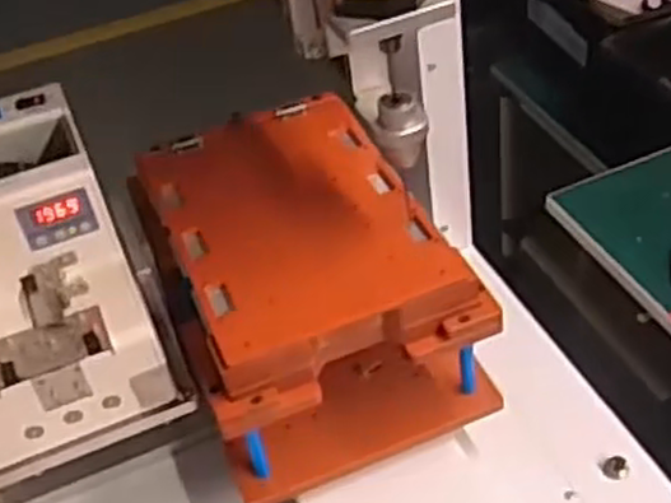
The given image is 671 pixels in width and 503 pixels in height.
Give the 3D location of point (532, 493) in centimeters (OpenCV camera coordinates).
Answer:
(13.8, 16.9, 65.8)

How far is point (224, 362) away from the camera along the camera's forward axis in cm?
56.7

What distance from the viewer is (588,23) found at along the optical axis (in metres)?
1.379

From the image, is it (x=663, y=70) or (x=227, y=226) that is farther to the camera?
(x=663, y=70)

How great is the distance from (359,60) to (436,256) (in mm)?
134

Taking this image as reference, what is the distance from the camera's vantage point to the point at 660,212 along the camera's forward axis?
817mm

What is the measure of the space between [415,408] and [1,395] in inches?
10.97

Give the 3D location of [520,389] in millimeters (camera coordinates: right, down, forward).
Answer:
(140, 104, 714)

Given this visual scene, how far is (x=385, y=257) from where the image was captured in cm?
60.5

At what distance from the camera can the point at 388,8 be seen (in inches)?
20.15

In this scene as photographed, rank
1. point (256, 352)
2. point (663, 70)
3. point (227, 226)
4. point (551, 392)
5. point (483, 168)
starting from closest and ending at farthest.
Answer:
point (256, 352)
point (227, 226)
point (551, 392)
point (663, 70)
point (483, 168)

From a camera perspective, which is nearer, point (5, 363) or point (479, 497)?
point (5, 363)

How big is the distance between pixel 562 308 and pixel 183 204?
1.077 meters

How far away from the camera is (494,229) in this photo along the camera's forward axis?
5.735 feet

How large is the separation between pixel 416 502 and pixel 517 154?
1071 millimetres

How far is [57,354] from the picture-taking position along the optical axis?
586 millimetres

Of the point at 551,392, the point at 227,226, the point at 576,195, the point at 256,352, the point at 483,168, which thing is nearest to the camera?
the point at 256,352

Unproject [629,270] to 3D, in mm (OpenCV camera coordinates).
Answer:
(245, 16, 782)

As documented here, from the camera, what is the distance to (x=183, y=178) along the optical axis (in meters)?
0.683

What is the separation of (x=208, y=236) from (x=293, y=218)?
0.059 meters

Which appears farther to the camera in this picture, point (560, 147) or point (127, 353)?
point (560, 147)

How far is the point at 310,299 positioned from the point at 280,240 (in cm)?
5.9

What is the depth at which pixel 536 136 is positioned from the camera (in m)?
1.554
